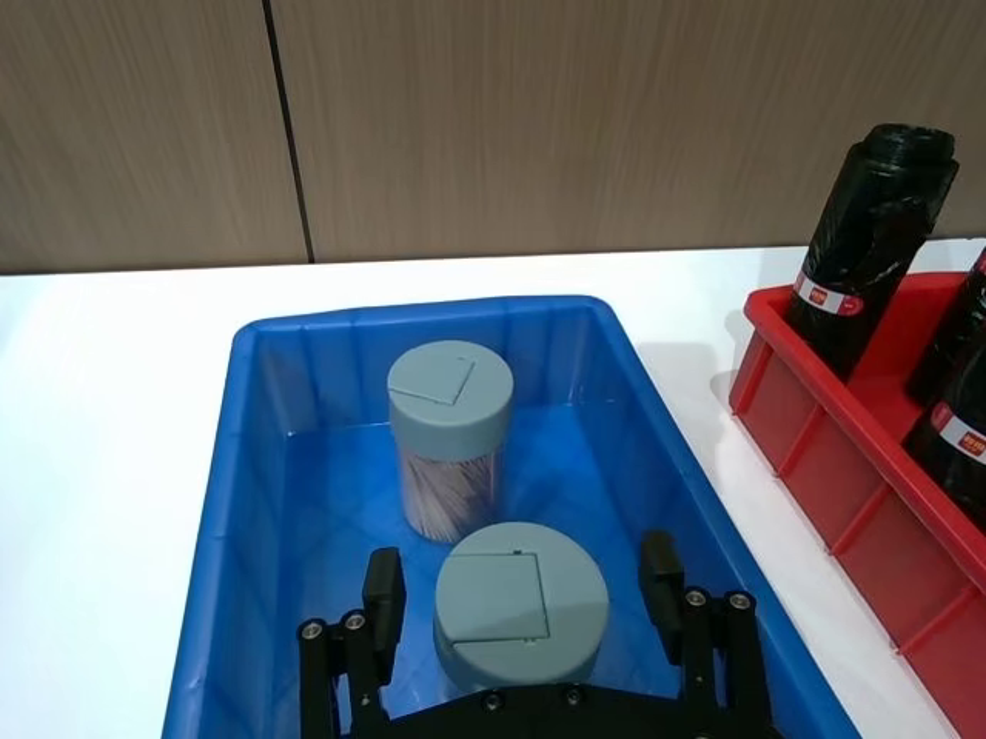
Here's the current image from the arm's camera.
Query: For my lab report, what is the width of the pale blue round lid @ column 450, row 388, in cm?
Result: 4.3 centimetres
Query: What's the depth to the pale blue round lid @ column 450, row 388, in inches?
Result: 8.7 inches
